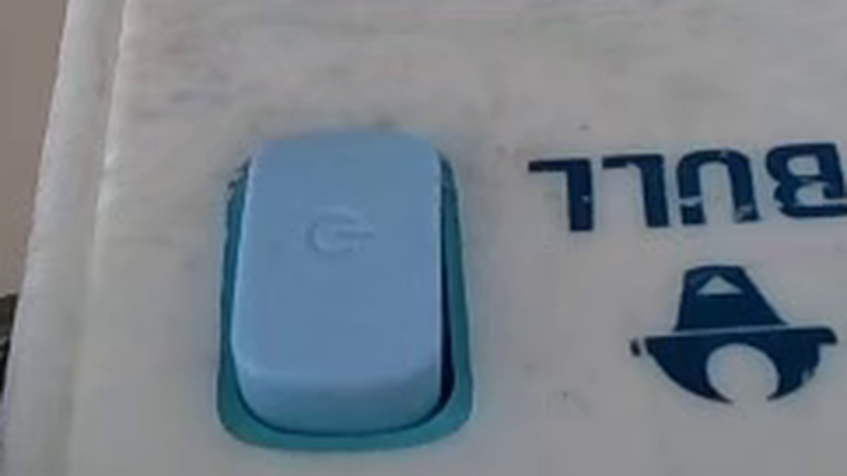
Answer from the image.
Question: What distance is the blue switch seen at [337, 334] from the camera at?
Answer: Approximately 0.067 metres.

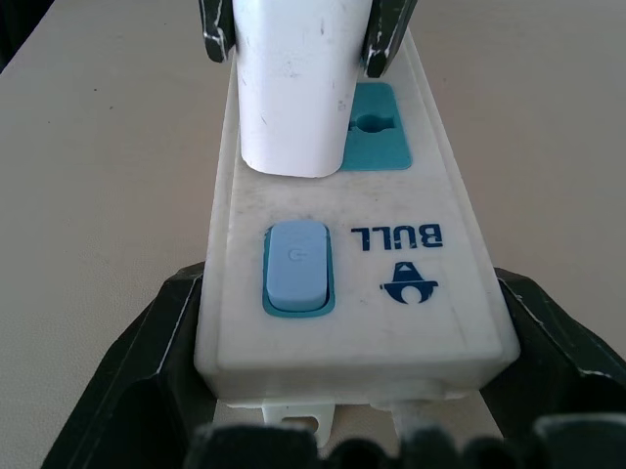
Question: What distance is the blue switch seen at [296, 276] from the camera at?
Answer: Approximately 0.071 metres.

